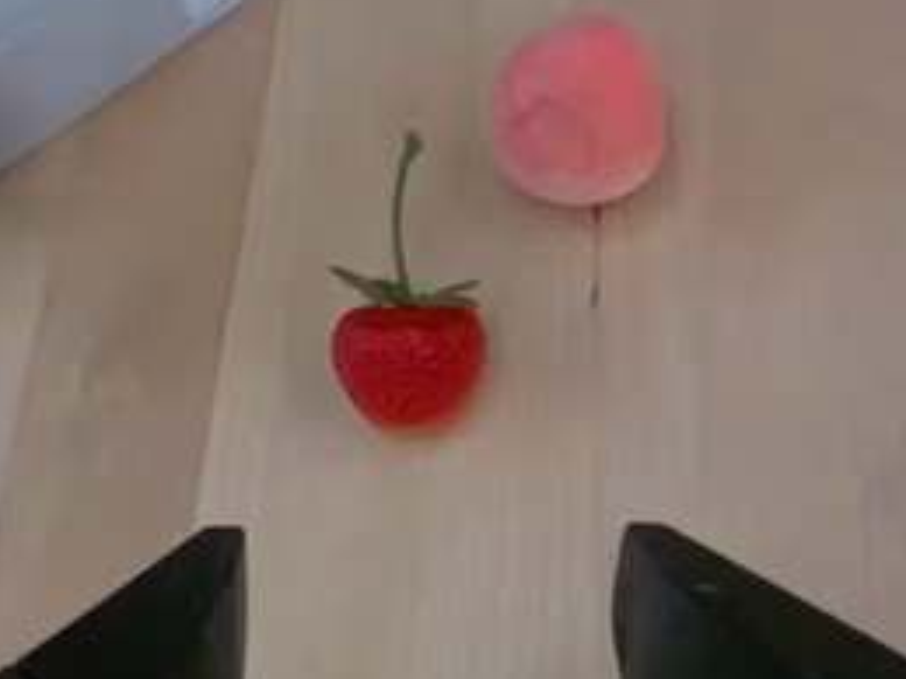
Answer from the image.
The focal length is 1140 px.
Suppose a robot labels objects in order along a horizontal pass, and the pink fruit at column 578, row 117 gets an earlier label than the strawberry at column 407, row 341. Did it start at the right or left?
right
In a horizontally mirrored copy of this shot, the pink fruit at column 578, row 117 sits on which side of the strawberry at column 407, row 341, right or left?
left
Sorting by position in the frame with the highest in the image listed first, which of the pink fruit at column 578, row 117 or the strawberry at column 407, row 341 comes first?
the pink fruit
